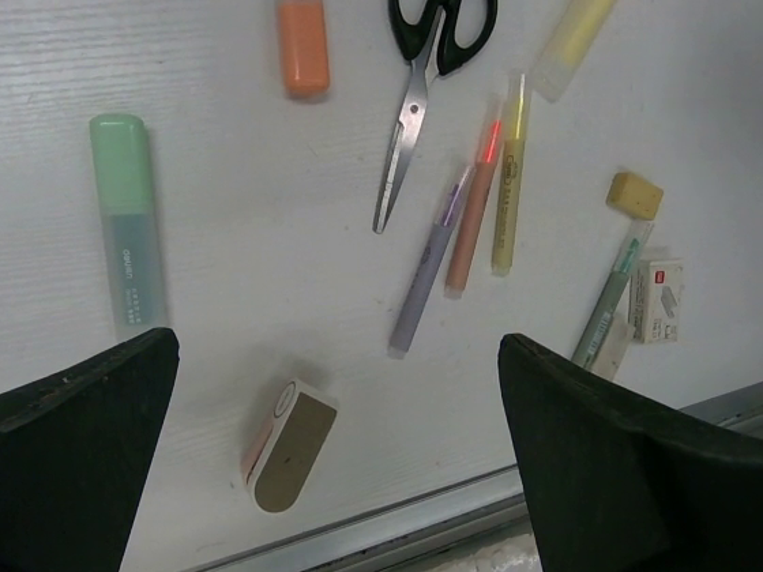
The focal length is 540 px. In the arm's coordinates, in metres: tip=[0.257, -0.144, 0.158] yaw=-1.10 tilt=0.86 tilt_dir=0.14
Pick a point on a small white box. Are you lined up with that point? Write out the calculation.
Small white box: at (657, 279)
Going straight down, the gripper lands at: (251, 290)
Offset right in the image ≈ 0.267 m
Offset up in the image ≈ 0.000 m
Image right, in the arm's axes = (cos(yaw), sin(yaw)) = (cos(-1.10), sin(-1.10)) = (0.454, -0.891)
Image up, in the arm's axes = (-sin(yaw), cos(yaw)) = (0.891, 0.454)
Move = offset right · image right + offset up · image up = 0.267 · (0.454, -0.891) + 0.000 · (0.891, 0.454) = (0.121, -0.238) m
New position = tip + move = (0.257, -0.144) + (0.121, -0.238) = (0.378, -0.382) m
Length of the move = √(0.121² + (-0.238)²) = 0.267 m
Lined up (within 0.02 m)? 0.267 ≥ 0.02, so no
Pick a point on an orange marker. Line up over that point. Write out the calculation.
Orange marker: at (303, 53)
Going straight down, the gripper lands at: (251, 290)
Offset right in the image ≈ 0.023 m
Offset up in the image ≈ 0.118 m
Image right, in the arm's axes = (cos(yaw), sin(yaw)) = (cos(-1.10), sin(-1.10)) = (0.454, -0.891)
Image up, in the arm's axes = (-sin(yaw), cos(yaw)) = (0.891, 0.454)
Move = offset right · image right + offset up · image up = 0.023 · (0.454, -0.891) + 0.118 · (0.891, 0.454) = (0.116, 0.033) m
New position = tip + move = (0.257, -0.144) + (0.116, 0.033) = (0.373, -0.111) m
Length of the move = √(0.116² + 0.033²) = 0.121 m
Already lined up (within 0.02 m)? 0.121 ≥ 0.02, so no
